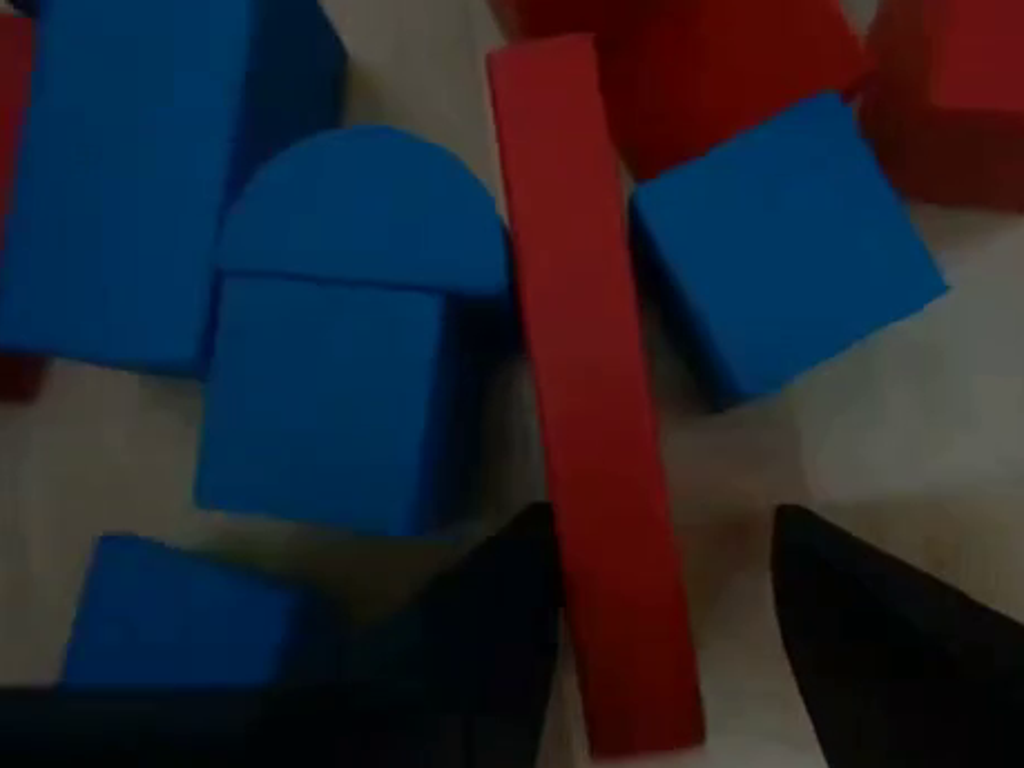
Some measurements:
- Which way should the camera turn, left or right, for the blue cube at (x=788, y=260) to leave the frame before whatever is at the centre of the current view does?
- left
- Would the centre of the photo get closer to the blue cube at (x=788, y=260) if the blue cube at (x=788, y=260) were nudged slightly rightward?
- no
